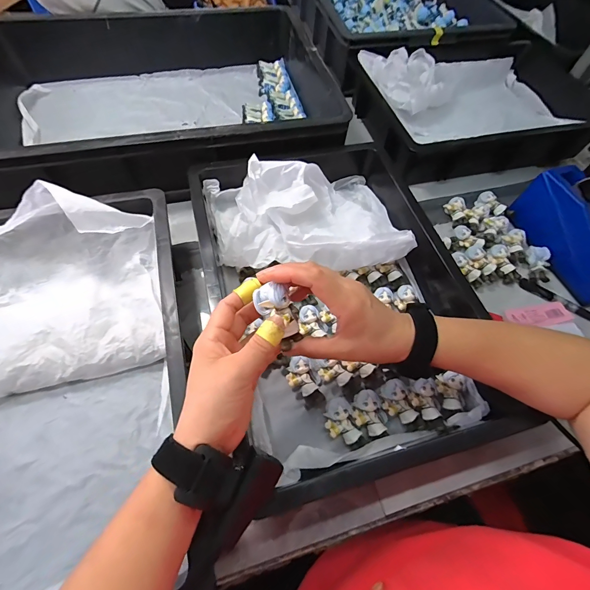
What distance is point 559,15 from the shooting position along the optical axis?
730 millimetres

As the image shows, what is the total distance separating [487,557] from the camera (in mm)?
226

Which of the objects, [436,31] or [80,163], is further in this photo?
[436,31]

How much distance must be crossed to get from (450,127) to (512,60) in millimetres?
188

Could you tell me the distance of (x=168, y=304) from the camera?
1.138 feet

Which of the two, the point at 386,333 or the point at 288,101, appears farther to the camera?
the point at 288,101

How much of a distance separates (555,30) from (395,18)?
1.236 feet

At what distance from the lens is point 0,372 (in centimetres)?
34.4

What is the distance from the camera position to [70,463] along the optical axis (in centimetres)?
34.0

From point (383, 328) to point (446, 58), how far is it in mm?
723

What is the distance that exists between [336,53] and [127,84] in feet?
1.495

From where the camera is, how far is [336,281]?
267mm

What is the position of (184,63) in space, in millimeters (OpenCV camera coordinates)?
(-237, -498, 681)

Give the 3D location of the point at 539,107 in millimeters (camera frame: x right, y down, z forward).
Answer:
(475, -364, 616)

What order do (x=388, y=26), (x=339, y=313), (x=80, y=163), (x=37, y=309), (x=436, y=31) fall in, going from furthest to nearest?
(x=388, y=26), (x=436, y=31), (x=80, y=163), (x=37, y=309), (x=339, y=313)

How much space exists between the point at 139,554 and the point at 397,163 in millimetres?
614

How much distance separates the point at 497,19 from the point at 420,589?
0.972 m

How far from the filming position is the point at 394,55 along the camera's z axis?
61.2 cm

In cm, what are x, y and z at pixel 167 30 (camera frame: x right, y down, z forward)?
(-25.5, -52.8, 63.4)

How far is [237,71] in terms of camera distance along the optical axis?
0.726m

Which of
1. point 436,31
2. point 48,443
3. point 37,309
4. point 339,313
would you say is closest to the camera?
point 339,313

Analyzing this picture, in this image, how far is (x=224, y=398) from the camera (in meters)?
0.223

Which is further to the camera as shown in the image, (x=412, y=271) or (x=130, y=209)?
(x=412, y=271)
